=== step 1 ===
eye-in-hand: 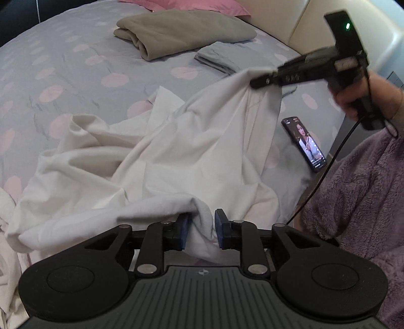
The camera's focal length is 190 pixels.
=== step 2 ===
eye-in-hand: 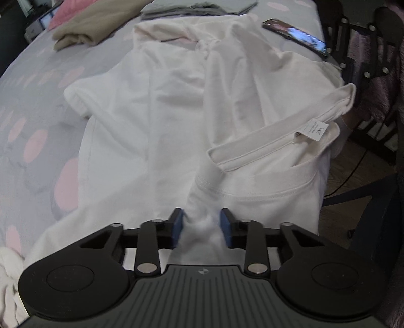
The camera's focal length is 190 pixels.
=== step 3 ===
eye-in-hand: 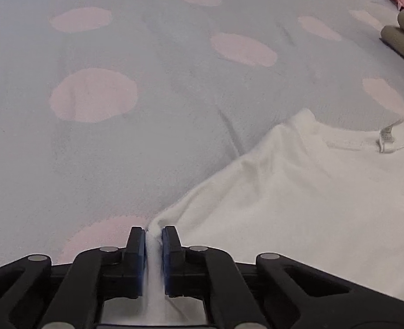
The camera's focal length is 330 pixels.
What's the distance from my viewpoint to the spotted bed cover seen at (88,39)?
31.8 cm.
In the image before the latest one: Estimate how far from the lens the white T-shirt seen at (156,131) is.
17.7 cm.
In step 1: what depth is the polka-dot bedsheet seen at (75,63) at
41.5 cm.
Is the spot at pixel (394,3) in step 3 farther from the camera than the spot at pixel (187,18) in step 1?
Yes.
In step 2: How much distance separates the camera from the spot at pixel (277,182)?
14.0 cm.
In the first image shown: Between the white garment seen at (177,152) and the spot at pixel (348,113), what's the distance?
25.3 cm.
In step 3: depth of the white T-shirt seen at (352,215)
21.5 cm.
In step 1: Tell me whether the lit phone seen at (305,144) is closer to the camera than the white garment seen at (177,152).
No.
